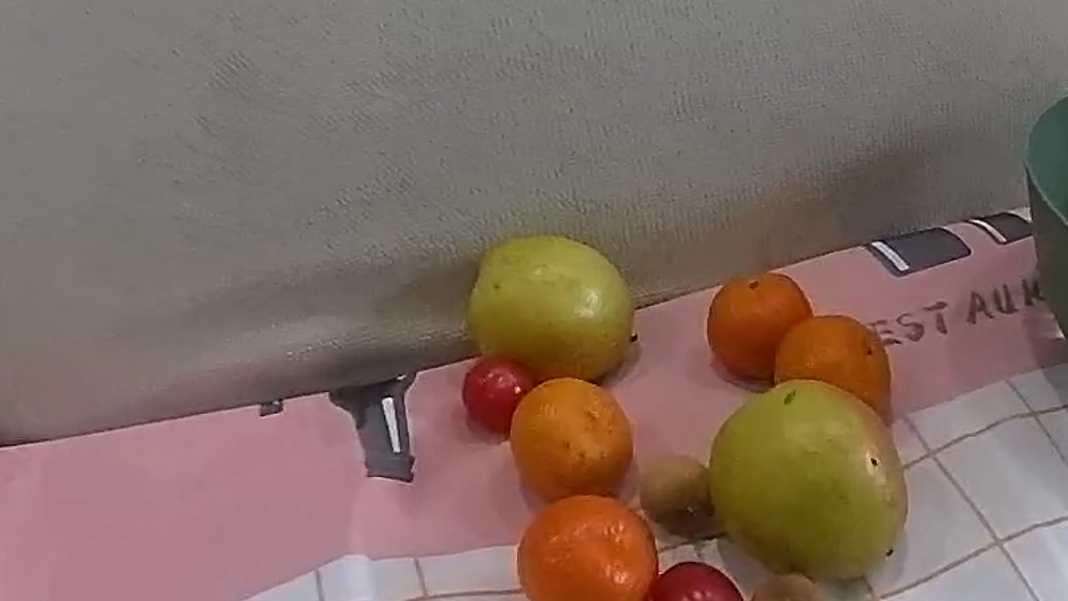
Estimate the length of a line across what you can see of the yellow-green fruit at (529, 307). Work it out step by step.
True size: about 7.1 cm
Edge pixels: (466, 306), (633, 310)
Size in the image = sqrt((633 - 466)^2 + (310 - 306)^2) = 167 px
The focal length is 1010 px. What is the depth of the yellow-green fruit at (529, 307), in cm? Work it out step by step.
Depth = focal length * true size / size in the image = 1010 * 7.1 / 167 = 42.9 cm
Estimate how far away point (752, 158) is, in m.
0.460
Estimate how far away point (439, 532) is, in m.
0.361
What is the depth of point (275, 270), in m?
0.429
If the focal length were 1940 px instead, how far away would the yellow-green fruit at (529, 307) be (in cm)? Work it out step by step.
Depth = focal length * true size / size in the image = 1940 * 7.1 / 167 = 82.5 cm
